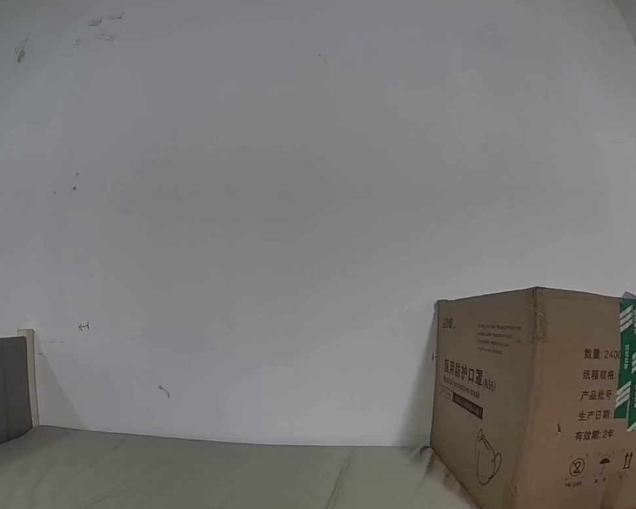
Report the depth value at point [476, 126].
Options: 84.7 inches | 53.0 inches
53.0 inches
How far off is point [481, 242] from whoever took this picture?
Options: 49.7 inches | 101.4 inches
49.7 inches
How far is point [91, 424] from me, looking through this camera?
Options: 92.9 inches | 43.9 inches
43.9 inches
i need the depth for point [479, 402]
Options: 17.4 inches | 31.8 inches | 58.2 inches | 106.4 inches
31.8 inches
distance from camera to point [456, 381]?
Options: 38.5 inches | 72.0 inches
38.5 inches
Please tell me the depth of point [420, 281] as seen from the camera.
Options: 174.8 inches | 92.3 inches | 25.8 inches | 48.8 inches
48.8 inches
